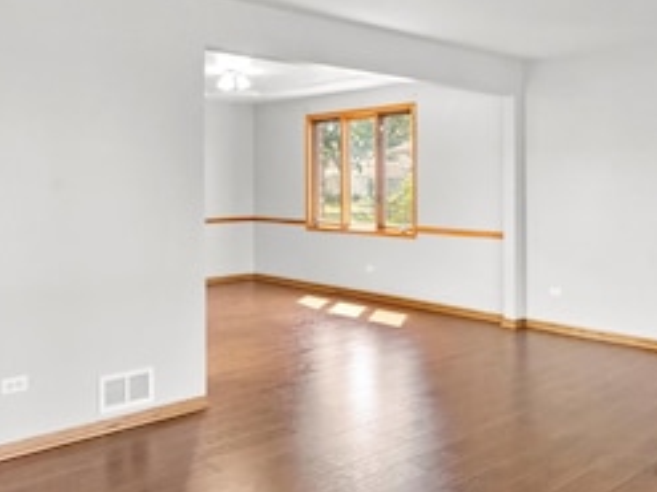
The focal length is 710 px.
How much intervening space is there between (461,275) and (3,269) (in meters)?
4.47

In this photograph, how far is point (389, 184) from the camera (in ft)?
26.0

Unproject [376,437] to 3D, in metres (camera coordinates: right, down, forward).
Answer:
(0.27, 0.99, 3.86)

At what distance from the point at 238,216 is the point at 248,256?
0.56 metres

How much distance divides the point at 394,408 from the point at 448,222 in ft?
10.5

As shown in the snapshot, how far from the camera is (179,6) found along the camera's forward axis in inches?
162

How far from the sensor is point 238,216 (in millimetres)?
9784

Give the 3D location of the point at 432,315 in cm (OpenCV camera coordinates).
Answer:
(108, 67, 719)

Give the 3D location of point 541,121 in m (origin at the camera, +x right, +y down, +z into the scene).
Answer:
(1.93, -1.14, 6.15)

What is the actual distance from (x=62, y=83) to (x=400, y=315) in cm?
434

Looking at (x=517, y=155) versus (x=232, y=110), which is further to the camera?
(x=232, y=110)

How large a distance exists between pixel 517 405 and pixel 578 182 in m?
2.45

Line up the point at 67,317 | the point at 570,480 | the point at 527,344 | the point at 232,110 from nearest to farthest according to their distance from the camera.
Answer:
the point at 570,480
the point at 67,317
the point at 527,344
the point at 232,110

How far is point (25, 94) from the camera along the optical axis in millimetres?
3666

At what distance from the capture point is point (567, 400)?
14.3 ft

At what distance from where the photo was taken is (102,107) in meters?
3.92

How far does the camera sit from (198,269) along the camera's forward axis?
4.37 metres

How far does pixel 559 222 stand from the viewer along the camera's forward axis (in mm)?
6101

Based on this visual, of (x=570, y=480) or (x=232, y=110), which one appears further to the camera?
(x=232, y=110)

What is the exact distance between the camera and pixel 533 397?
4.43m

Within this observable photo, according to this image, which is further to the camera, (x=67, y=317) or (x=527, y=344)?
(x=527, y=344)

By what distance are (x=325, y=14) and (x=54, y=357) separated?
102 inches

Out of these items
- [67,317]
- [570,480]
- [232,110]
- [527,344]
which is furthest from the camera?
[232,110]
